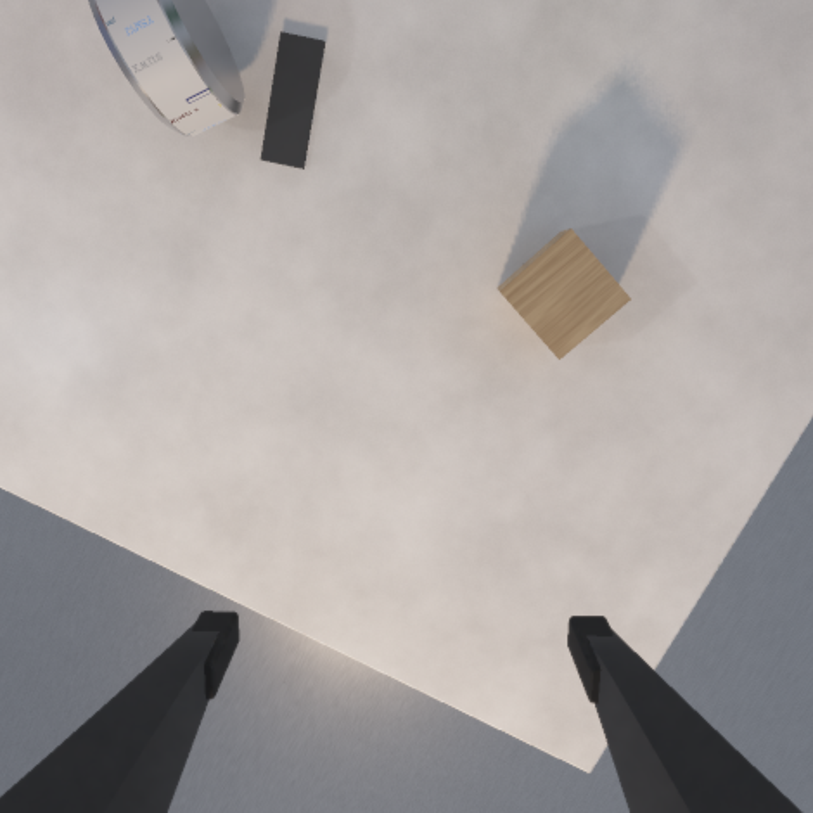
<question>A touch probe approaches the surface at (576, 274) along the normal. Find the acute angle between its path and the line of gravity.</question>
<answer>Around 0 deg.</answer>
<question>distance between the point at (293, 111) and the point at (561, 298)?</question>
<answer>Around 18 centimeters.</answer>
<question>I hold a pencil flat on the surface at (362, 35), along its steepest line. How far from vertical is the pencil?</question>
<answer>Around 90 deg.</answer>
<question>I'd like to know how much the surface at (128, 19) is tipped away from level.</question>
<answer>Around 4 deg.</answer>
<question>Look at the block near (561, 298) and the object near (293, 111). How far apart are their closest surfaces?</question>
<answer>Around 13 centimeters.</answer>
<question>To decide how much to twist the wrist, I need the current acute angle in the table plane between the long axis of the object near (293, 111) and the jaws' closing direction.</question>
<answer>Around 79 deg.</answer>
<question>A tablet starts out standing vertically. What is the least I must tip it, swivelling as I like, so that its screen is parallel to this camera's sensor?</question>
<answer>Around 77 deg.</answer>
